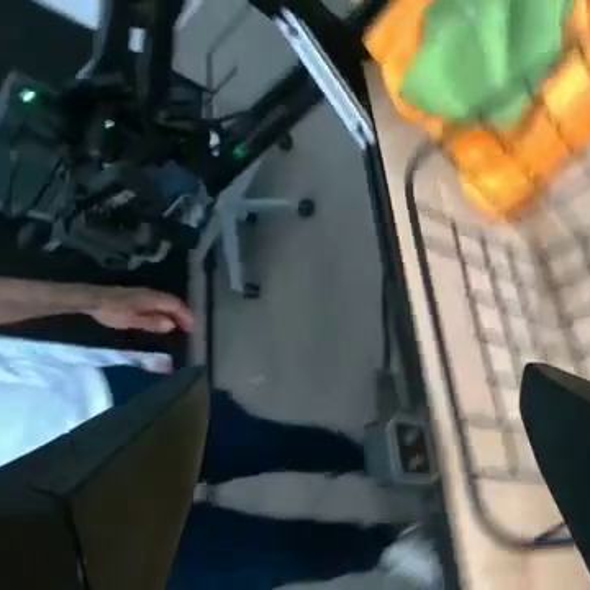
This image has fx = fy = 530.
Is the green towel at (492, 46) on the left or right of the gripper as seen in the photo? Right
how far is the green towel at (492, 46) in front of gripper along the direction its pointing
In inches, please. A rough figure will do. Roughly 14in
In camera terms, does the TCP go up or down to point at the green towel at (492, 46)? Up
